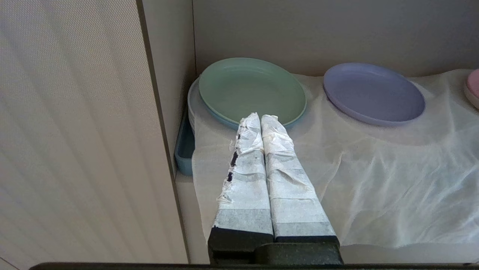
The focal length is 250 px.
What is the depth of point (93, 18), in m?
0.20
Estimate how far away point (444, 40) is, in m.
0.59
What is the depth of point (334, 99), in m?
0.45
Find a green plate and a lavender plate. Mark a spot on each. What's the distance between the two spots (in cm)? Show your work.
Green plate: at (247, 86), depth ≈ 46.2 cm
Lavender plate: at (369, 92), depth ≈ 49.2 cm
Gap in the image plane ≈ 24.9 cm
Depth gap = 49.2 − 46.2 = 3.0 cm
Distance = √(gap in the image plane² + depth gap²) = √(24.9² + 3.0²) = 25.1 cm
